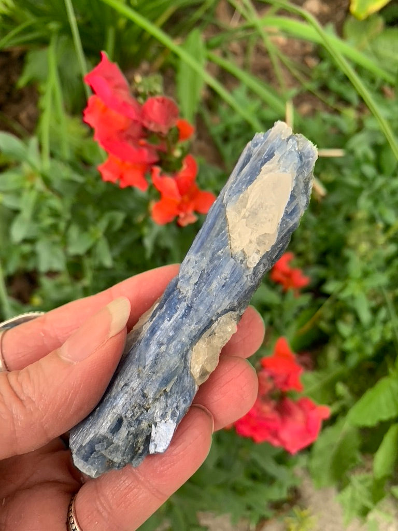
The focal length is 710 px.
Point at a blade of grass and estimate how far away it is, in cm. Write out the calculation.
Location: (333, 40)
Endpoints: (263, 16), (395, 79)
Span in the image = √((395 - 263)² + (79 - 16)²) = 146 px
Physical span ≈ 7.8 cm
Depth = focal length · physical span / span in the image = 710 · 7.8 / 146 = 37.9 cm
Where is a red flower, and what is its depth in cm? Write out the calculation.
Location: (142, 142)
Endpoints: (93, 69), (194, 221)
Span in the image = √((194 - 93)² + (221 - 69)²) = 182 px
Physical span ≈ 8.0 cm
Depth = focal length · physical span / span in the image = 710 · 8.0 / 182 = 31.2 cm
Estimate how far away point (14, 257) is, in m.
0.40
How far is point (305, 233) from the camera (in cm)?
42.0
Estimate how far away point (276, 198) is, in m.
0.24
